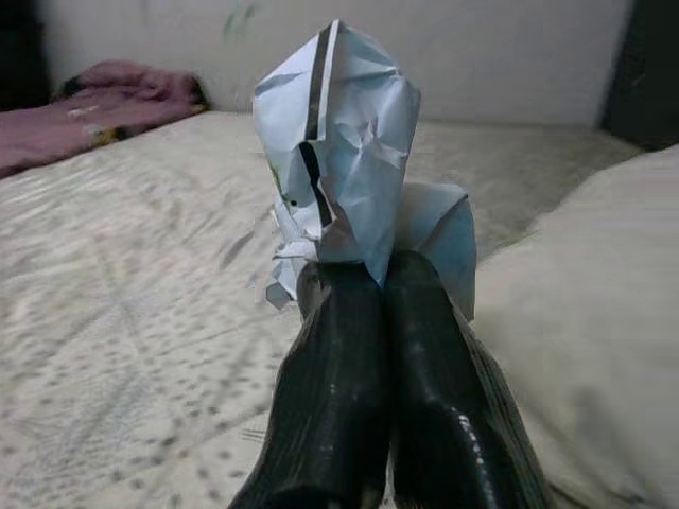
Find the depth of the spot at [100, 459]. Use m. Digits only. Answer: 0.270
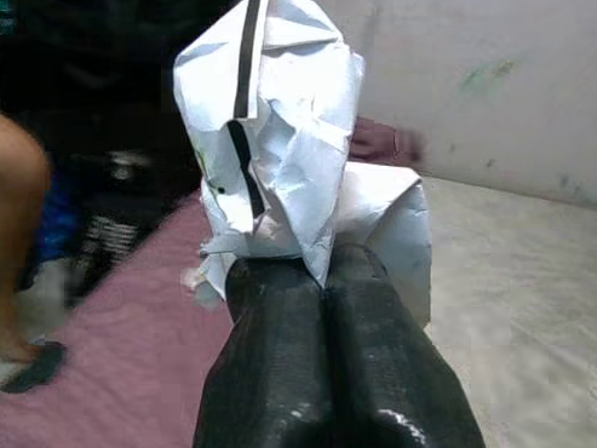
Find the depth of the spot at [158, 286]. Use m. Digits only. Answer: 0.717
